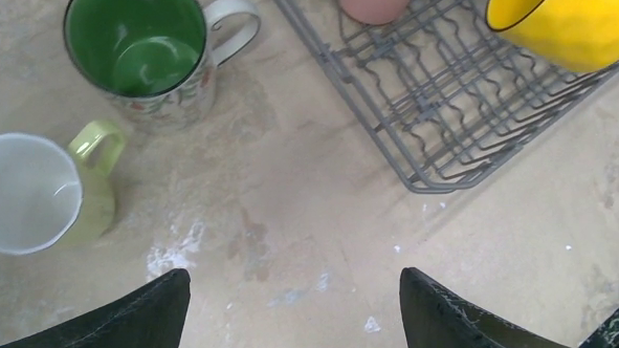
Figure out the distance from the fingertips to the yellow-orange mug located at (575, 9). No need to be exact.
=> Distance is 10in.
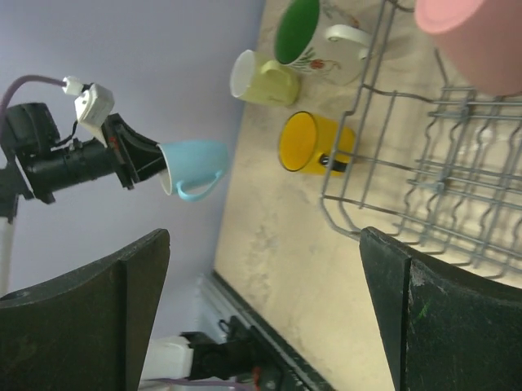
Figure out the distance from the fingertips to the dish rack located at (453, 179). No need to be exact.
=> Distance is 12in.
